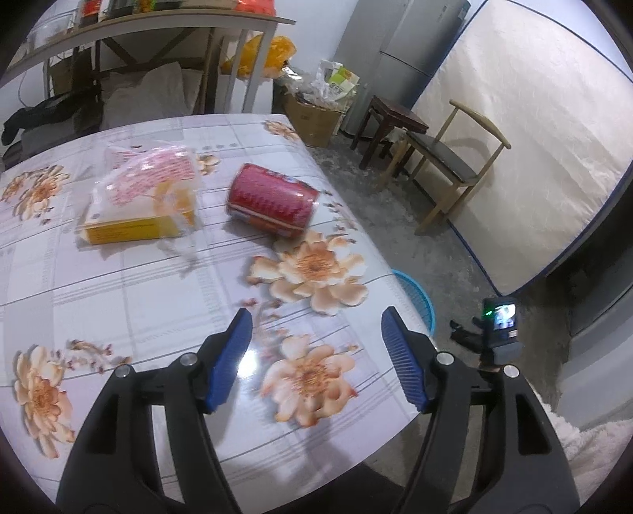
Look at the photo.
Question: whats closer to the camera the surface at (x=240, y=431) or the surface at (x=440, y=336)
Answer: the surface at (x=240, y=431)

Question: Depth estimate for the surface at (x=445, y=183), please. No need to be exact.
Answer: 1412 mm

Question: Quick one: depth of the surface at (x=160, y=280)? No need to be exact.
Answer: 195 mm

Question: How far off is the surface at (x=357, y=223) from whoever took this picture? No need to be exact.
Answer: 355 mm

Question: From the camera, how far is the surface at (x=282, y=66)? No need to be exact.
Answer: 1314 mm

